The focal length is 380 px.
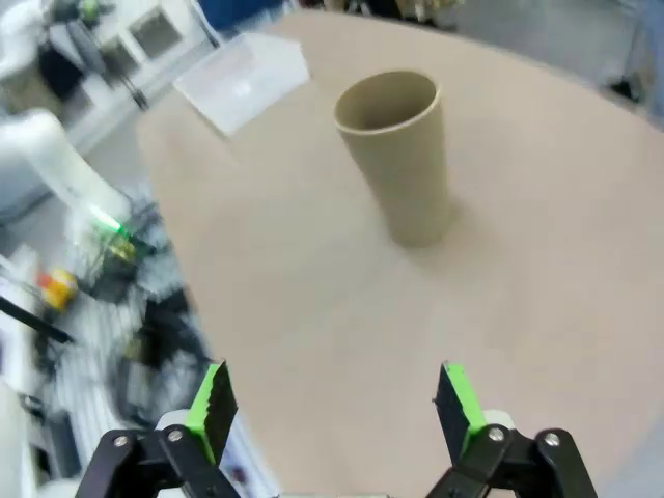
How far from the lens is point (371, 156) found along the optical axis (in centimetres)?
27.7

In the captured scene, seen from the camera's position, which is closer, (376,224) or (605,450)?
(605,450)

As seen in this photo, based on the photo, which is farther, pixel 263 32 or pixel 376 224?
pixel 263 32

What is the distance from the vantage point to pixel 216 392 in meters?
0.121

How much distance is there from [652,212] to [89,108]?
4.318 metres

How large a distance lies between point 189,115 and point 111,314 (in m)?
0.467

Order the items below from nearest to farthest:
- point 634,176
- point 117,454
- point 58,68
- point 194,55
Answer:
point 117,454 → point 634,176 → point 58,68 → point 194,55

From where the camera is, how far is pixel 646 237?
0.944 ft

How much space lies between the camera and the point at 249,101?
613 mm

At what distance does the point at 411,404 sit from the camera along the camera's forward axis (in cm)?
29.9

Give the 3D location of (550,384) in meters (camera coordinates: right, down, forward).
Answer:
(0.180, 0.100, 0.266)

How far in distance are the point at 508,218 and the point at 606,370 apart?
181 millimetres

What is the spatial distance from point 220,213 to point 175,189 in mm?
147

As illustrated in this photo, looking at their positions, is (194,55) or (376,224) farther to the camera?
(194,55)

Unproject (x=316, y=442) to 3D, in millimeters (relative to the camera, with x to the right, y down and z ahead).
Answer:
(-14, 157, 306)

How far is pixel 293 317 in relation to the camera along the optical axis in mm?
383

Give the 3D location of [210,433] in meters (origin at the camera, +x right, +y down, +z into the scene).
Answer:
(-0.038, 0.052, 0.104)

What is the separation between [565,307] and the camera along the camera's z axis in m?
0.293

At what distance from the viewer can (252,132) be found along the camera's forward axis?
607 mm

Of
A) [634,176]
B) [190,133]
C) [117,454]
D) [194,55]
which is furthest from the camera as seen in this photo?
[194,55]

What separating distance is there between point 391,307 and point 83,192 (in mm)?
798

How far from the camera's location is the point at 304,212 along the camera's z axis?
0.458 meters

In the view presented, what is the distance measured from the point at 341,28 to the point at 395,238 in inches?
24.42
